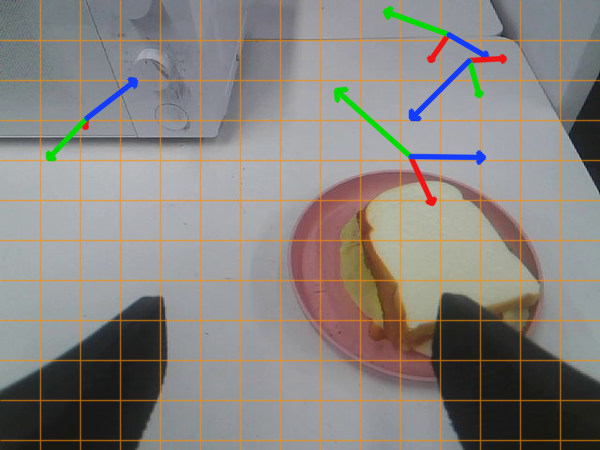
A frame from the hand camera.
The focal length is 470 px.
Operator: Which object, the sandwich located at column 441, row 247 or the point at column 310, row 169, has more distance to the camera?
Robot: The point at column 310, row 169
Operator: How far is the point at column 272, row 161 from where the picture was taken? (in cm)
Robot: 53.3 centimetres
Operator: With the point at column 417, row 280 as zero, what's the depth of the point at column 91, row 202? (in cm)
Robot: 14.2 centimetres
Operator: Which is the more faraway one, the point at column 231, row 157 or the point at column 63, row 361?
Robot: The point at column 231, row 157
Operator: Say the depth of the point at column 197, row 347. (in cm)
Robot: 38.8 centimetres
